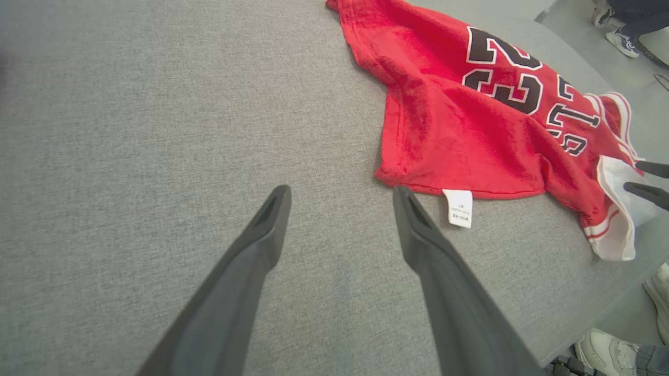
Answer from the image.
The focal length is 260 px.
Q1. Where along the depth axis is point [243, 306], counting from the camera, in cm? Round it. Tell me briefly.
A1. Point [243, 306] lies at roughly 7 cm from the camera.

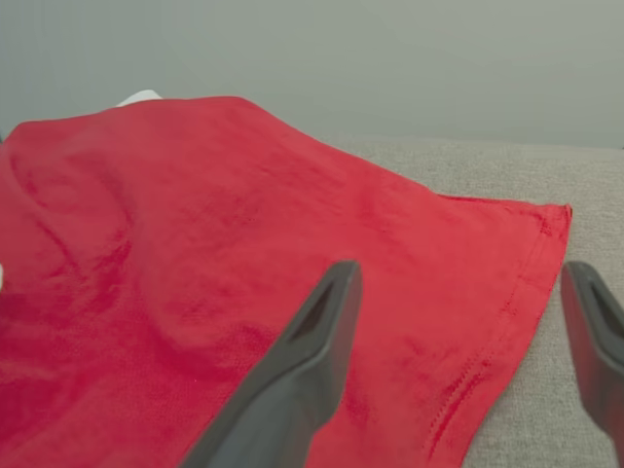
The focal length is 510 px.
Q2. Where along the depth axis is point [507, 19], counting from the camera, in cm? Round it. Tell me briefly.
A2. Point [507, 19] lies at roughly 63 cm from the camera.

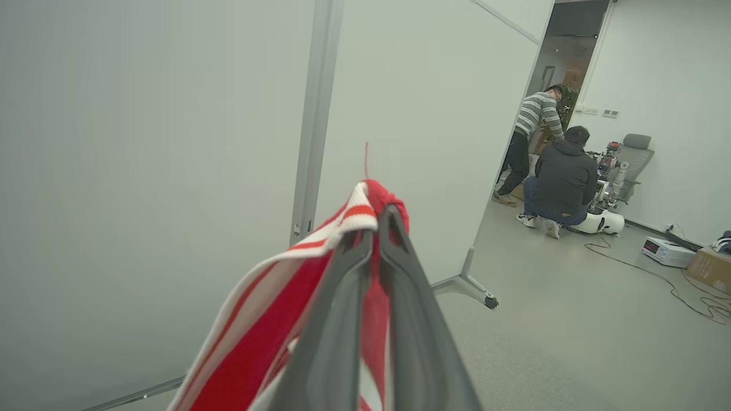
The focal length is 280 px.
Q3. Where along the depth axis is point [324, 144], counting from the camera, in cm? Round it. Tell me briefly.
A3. Point [324, 144] lies at roughly 77 cm from the camera.

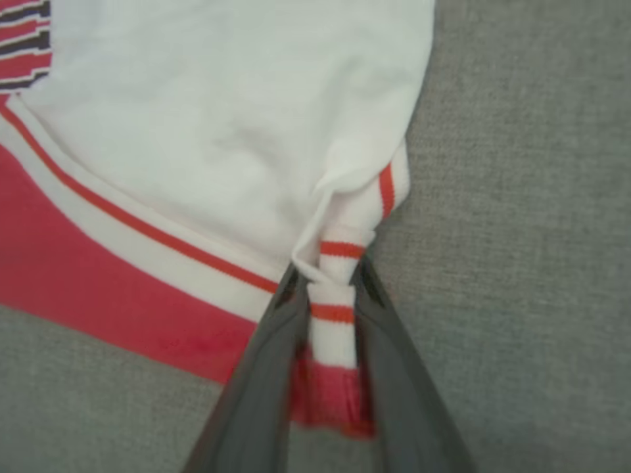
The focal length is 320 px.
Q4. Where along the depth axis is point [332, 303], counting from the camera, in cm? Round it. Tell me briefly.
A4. Point [332, 303] lies at roughly 8 cm from the camera.

